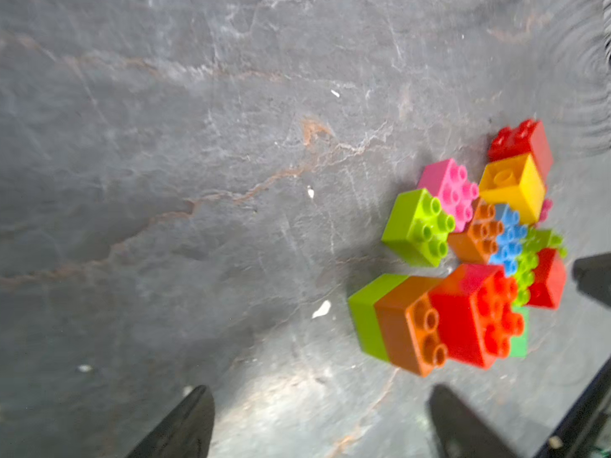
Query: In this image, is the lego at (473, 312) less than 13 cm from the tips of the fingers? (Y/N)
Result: Y.
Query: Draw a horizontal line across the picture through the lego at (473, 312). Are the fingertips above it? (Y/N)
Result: N.
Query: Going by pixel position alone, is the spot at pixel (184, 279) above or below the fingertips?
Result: Above.
